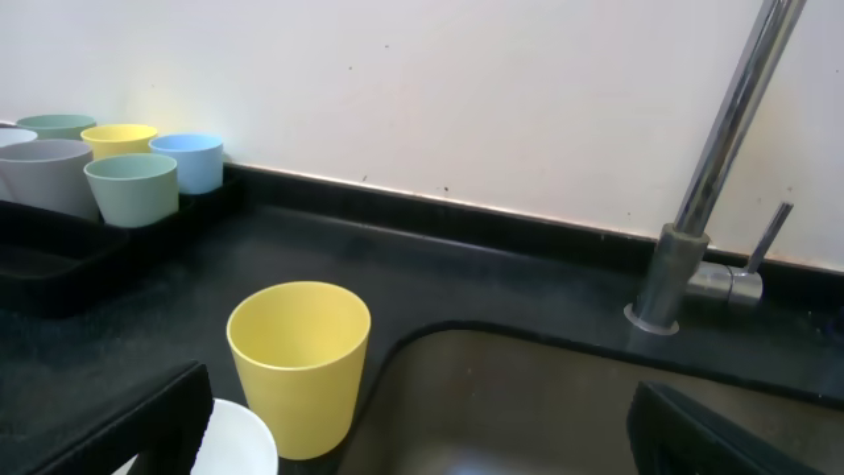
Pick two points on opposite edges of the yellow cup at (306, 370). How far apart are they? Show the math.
Physical size ~ 6.4 cm
Opposite edges: (238, 370), (361, 370)
Apparent size = 361 - 238 = 123 px
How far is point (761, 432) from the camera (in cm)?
31.7
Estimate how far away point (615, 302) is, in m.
0.422
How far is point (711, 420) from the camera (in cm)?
7.6
